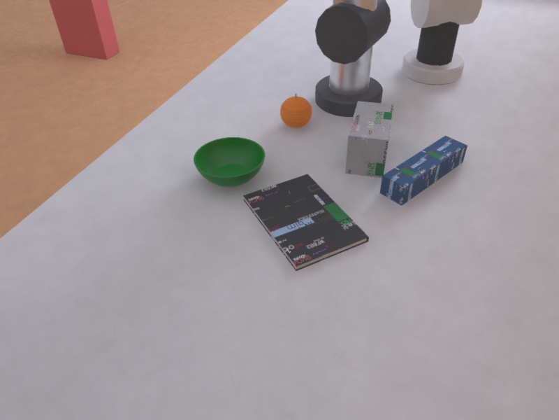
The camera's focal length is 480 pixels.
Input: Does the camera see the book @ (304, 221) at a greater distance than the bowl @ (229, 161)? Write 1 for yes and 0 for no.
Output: 0
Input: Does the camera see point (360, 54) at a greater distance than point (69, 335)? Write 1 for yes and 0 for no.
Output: 1
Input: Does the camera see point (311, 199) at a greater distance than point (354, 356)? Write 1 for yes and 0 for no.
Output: 1
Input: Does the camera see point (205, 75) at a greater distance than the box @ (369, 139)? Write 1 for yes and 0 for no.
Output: 1
